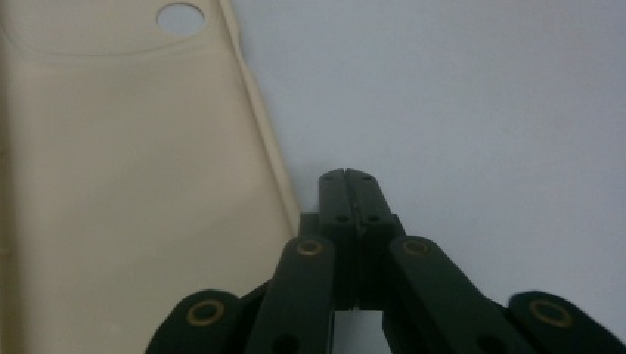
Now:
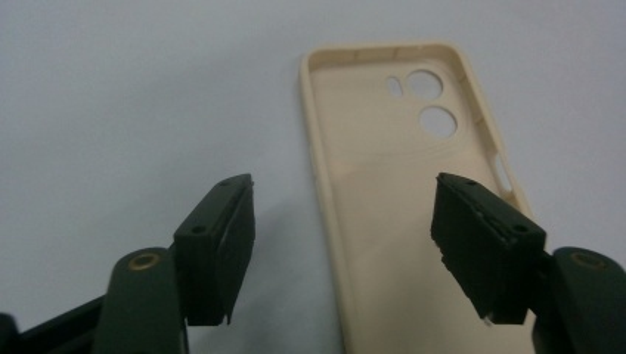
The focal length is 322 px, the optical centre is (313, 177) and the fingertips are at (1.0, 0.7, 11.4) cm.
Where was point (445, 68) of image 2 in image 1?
out of view
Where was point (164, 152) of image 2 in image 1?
out of view
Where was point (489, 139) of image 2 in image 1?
[228, 31]
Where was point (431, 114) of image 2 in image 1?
[175, 11]
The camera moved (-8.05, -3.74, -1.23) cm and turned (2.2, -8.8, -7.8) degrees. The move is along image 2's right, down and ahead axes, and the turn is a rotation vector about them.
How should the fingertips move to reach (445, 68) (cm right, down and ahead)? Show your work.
In image 1: out of view, so can't triangulate
Depth ≈ 16.3 cm
Right of the camera = (x − centre x) × depth / focal length = (445 − 313) × 16.3 / 322 = 6.7 cm
Down from the camera = (y − centre y) × depth / focal length = (68 − 177) × 16.3 / 322 = -5.5 cm
From the fingertips = (right, down, depth) − fingertips = (6.7, -5.5, 16.3) − (1.0, 0.7, 11.4) = (5.7, -6.2, 4.9) cm
Is that point where the fingertips would close? no
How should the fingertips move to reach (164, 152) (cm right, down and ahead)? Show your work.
In image 1: out of view, so can't triangulate
Depth ≈ 13.2 cm
Right of the camera = (x − centre x) × depth / focal length = (164 − 313) × 13.2 / 322 = -6.1 cm
Down from the camera = (y − centre y) × depth / focal length = (152 − 177) × 13.2 / 322 = -1.0 cm
From the fingertips = (right, down, depth) − fingertips = (-6.1, -1.0, 13.2) − (1.0, 0.7, 11.4) = (-7.1, -1.7, 1.8) cm
Is that point where the fingertips would close? no
